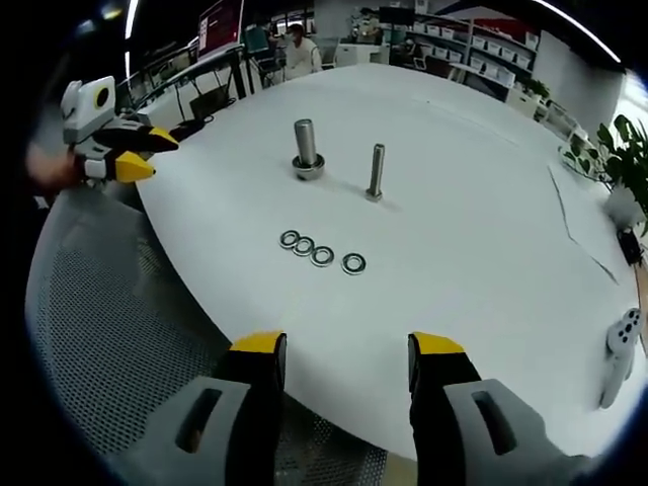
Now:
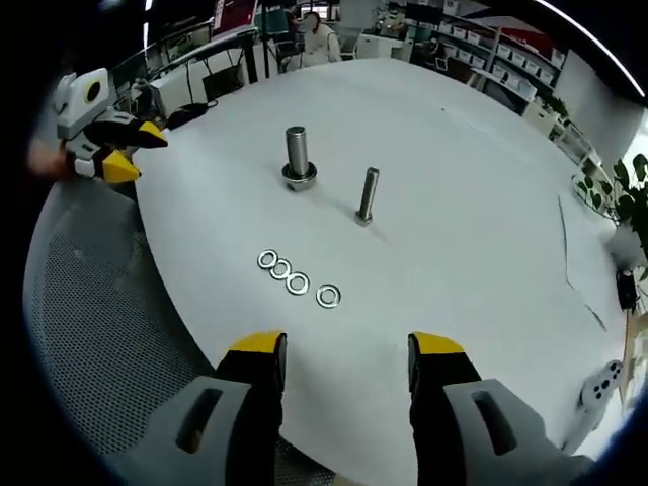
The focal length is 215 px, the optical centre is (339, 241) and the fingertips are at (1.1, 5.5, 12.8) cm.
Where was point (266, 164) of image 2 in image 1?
[275, 162]
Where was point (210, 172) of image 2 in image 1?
[220, 173]
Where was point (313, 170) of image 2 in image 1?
[321, 160]
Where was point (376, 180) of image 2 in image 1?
[382, 155]
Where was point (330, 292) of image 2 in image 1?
[355, 261]
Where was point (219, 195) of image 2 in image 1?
[232, 191]
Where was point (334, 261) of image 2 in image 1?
[354, 234]
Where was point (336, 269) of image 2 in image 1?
[358, 241]
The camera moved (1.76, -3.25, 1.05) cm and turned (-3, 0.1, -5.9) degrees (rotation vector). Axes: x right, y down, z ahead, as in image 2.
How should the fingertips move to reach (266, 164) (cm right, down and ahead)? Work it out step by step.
Same point in image 1: (275, 162)
Lens distortion: too large to triangulate
Depth ~ 24.9 cm
Right of the camera ~ -9.3 cm
Down from the camera ~ -9.8 cm
Offset = (right, down, depth) - fingertips = (-9.3, -9.8, 24.9) - (1.1, 5.5, 12.8) = (-10.4, -15.3, 12.1) cm
Would the fingertips close on that exact spot? no
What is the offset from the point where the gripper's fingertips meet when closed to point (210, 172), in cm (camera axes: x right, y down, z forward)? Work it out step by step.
Same point in image 1: (220, 173)
Lens distortion: significant, but it mostly cancels in the depth
Without the rotation = (220, 173) rotated by (3, -0.1, 5.9) degrees = (226, 148)
Disparity in y = 148 - 172 = -24 px
Pixels from centre = 148 - 241 = -93 px
Depth = (focal length * move down - pixels from centre * move ahead) / disparity = (215 * (-3.25) - (-93) * 1.05) / (-24) = (-698.75 - (-97.65)) / (-24) = -601.1 / (-24) = 25.0 cm
Right of the camera ~ -18.3 cm
Down from the camera ~ -9.7 cm
Offset = (right, down, depth) - fingertips = (-18.3, -9.7, 25.0) - (1.1, 5.5, 12.8) = (-19.4, -15.2, 12.2) cm
Would the fingertips close on that exact spot? no
